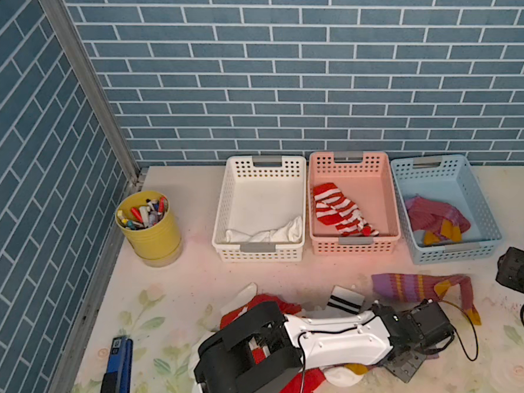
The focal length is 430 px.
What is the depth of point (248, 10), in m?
0.915
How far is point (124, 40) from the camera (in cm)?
96.6
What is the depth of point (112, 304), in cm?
97.6
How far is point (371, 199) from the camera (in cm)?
116.9
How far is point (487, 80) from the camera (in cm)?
104.2
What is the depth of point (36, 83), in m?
0.864
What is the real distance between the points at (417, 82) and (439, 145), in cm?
22.1
